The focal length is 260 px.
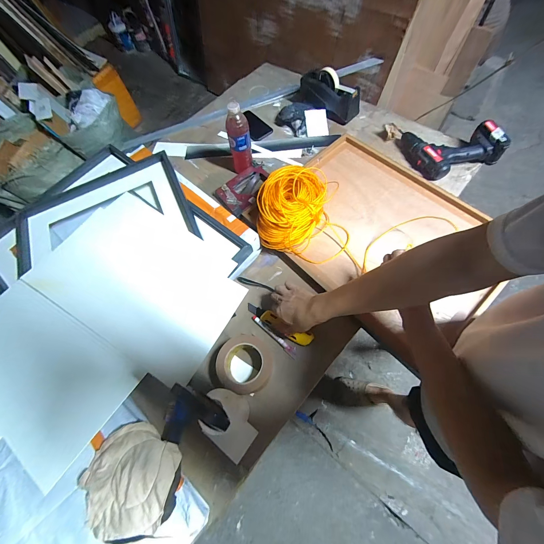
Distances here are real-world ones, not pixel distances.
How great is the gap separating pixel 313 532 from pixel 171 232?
123.7 cm

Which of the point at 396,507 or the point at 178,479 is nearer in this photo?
the point at 178,479

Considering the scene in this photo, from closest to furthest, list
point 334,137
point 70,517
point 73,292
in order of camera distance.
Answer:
1. point 70,517
2. point 73,292
3. point 334,137

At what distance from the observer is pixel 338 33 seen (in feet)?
4.91

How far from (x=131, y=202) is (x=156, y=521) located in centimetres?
65.3

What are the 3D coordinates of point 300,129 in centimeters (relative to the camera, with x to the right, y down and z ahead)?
(9.4, -47.7, 88.4)

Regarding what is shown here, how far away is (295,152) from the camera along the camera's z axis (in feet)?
2.78

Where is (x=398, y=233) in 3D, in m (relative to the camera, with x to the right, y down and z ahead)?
(0.330, -0.101, 0.688)

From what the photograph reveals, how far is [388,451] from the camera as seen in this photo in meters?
1.11

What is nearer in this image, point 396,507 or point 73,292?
point 73,292

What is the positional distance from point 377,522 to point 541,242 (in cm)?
129.5

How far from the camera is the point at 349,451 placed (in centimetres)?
112.0

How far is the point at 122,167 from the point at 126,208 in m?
0.20

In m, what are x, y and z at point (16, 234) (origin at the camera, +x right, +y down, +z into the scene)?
(-0.683, -0.099, 0.705)

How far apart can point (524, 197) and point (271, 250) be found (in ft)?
6.23

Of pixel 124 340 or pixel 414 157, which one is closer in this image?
pixel 124 340

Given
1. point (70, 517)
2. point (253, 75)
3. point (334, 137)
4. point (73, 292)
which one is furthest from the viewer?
point (253, 75)

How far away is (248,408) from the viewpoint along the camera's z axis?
1.780ft

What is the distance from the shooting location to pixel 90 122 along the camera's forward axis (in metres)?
1.17

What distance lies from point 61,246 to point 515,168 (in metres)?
2.46

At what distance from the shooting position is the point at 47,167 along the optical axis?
1165 mm

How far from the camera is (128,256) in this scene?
24.30 inches

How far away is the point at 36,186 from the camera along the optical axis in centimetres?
115.5
